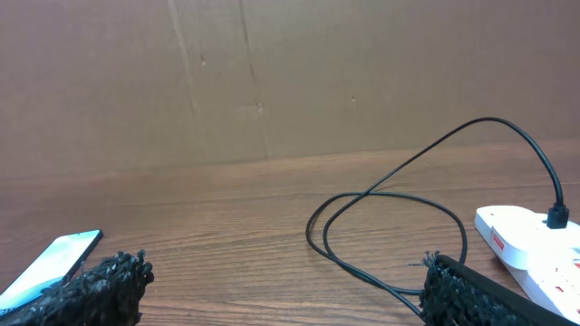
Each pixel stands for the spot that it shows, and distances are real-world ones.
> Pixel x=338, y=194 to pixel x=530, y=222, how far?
Roughly 25 centimeters.
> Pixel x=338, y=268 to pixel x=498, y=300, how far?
Roughly 29 centimeters.
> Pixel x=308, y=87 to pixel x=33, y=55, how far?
Roughly 60 centimeters.
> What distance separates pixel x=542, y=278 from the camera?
Roughly 26 centimeters.
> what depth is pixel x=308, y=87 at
Roughly 58 centimeters.
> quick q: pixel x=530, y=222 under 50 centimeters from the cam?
Yes.
